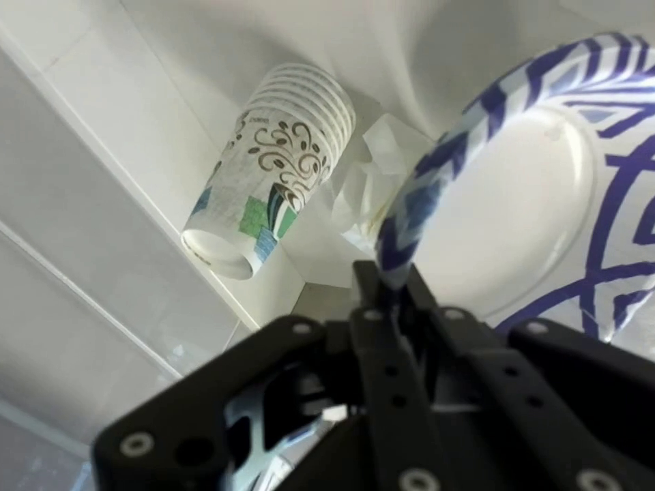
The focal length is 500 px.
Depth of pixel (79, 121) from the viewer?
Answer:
40.2 cm
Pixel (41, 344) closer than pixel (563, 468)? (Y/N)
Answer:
N
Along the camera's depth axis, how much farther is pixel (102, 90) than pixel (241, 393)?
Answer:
31.8 cm
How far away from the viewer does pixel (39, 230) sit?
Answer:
38.6 cm
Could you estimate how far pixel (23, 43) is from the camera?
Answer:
35.8 cm
